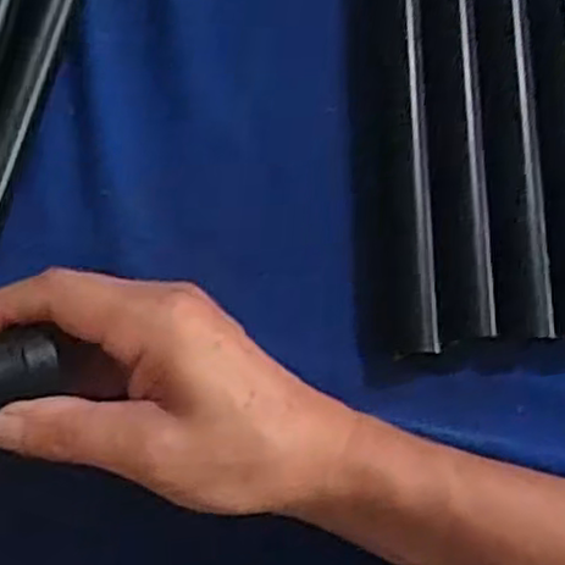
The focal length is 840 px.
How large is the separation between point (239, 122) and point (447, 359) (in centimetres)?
14.8

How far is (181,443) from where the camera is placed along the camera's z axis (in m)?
0.286

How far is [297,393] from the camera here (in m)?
0.308

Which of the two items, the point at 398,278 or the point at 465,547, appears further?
the point at 398,278

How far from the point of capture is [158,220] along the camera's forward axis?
1.261 feet

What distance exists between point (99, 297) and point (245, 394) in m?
0.062

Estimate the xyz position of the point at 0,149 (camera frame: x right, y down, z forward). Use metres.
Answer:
(-0.127, -0.060, 0.382)

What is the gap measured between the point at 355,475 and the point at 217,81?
0.204 metres

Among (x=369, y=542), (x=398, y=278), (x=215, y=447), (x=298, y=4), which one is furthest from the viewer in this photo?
(x=298, y=4)

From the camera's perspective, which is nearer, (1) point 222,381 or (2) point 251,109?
(1) point 222,381

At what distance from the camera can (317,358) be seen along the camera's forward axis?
377mm

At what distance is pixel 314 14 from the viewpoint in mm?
409

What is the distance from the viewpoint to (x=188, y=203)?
38.8cm

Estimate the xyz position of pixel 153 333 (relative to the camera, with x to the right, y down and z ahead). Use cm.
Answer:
(-4.5, 1.8, 29.1)

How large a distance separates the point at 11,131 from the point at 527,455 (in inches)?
10.72

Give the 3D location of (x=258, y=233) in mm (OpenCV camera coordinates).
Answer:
(-11, -23, 388)

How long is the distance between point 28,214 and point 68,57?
7.9cm

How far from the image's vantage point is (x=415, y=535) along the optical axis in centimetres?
31.1

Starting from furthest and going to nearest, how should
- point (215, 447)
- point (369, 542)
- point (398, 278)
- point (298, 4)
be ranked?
point (298, 4), point (398, 278), point (369, 542), point (215, 447)

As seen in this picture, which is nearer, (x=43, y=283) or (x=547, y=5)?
(x=43, y=283)

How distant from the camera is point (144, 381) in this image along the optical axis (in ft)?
0.967

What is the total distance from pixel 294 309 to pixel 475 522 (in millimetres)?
128

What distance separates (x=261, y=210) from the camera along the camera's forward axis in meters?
0.389
